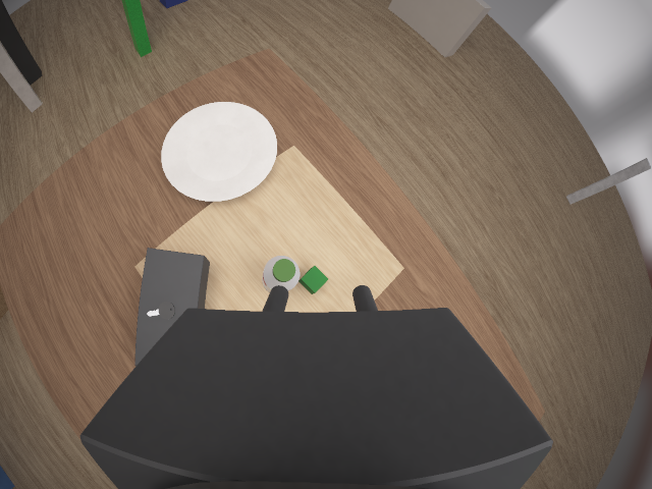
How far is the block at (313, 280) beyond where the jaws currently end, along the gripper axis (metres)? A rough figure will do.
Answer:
0.30 metres
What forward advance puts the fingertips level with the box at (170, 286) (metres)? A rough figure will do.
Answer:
0.22 metres
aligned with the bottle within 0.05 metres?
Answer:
No
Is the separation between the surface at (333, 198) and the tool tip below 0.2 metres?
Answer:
No
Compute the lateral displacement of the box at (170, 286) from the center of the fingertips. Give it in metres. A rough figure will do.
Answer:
Left by 0.23 metres
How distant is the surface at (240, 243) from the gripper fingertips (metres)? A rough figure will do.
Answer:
0.37 metres
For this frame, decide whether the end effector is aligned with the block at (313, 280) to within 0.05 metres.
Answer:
No
